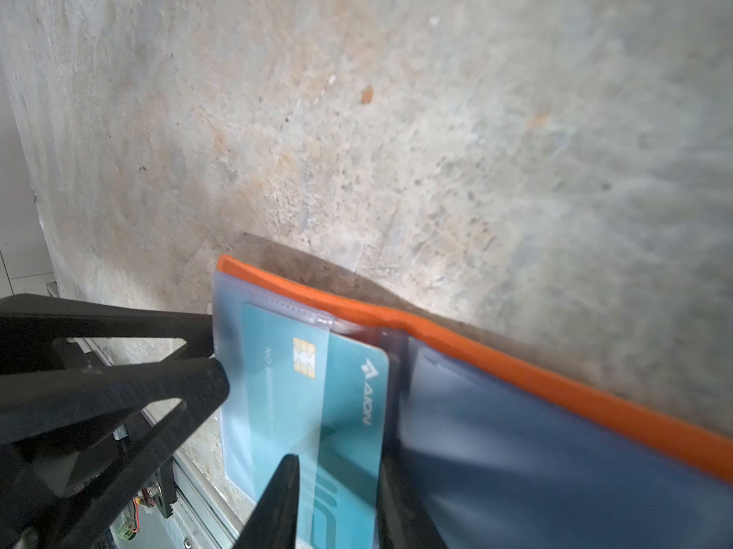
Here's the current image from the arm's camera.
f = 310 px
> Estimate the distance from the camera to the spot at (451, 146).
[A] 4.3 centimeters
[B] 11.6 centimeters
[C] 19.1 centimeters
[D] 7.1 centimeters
[D]
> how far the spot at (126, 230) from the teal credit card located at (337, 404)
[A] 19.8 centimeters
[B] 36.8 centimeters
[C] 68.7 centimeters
[A]
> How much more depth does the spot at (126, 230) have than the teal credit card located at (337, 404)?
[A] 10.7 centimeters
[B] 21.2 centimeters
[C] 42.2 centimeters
[A]
